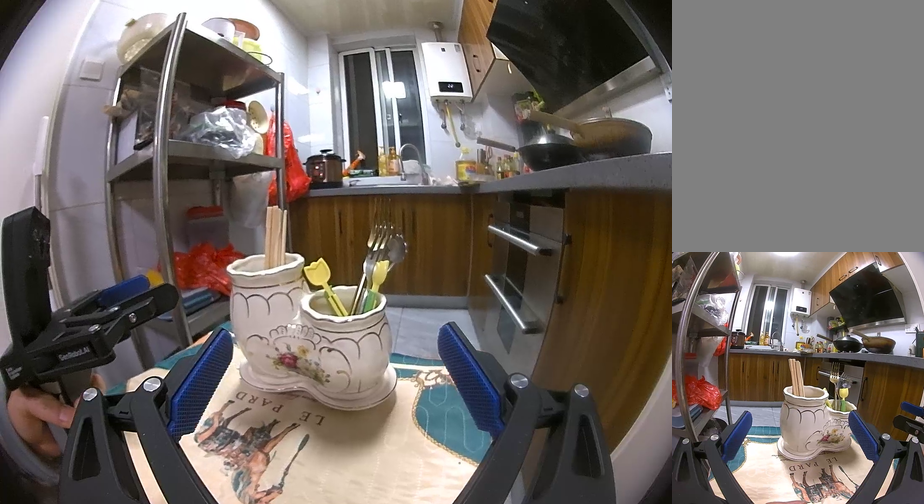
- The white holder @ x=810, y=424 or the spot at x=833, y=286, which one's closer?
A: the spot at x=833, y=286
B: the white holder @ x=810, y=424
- B
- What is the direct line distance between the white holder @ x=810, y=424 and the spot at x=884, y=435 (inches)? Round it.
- 5 inches
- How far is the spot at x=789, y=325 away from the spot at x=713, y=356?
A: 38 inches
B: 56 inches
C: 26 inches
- B
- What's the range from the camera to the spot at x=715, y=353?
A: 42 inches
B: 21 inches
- A
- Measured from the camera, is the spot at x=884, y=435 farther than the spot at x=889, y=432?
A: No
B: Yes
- A
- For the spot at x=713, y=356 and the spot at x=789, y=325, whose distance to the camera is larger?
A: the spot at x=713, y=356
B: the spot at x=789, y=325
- B
